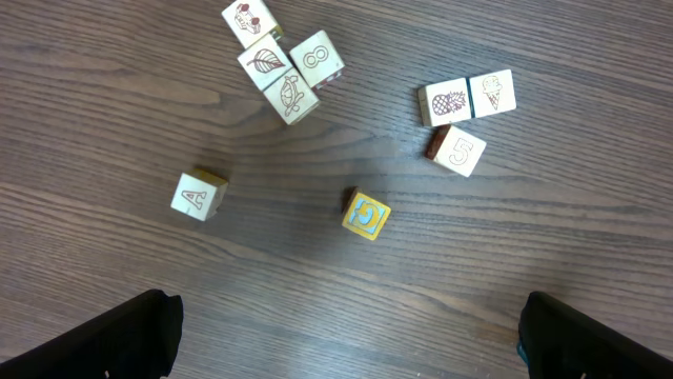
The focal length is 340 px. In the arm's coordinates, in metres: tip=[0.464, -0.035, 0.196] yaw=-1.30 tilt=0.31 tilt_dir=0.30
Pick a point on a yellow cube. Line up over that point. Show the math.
Yellow cube: at (368, 212)
Spot straight below the gripper: (338, 195)
Error right in the picture: about 0.024 m
Error up in the picture: about -0.009 m
Picture right, in the arm's axes = (cos(yaw), sin(yaw)) = (cos(-1.30), sin(-1.30)) = (0.267, -0.964)
Picture up, in the arm's axes = (-sin(yaw), cos(yaw)) = (0.964, 0.267)
Move = error right * picture right + error up * picture up = 0.024 * (0.267, -0.964) + (-0.009) * (0.964, 0.267) = (-0.002, -0.026) m
New position = tip + move = (0.464, -0.035) + (-0.002, -0.026) = (0.462, -0.061) m
Length of the move = sqrt((-0.002)^2 + (-0.026)^2) = 0.026 m
Lined up before moving (within 0.02 m)? 0.026 >= 0.02, so no
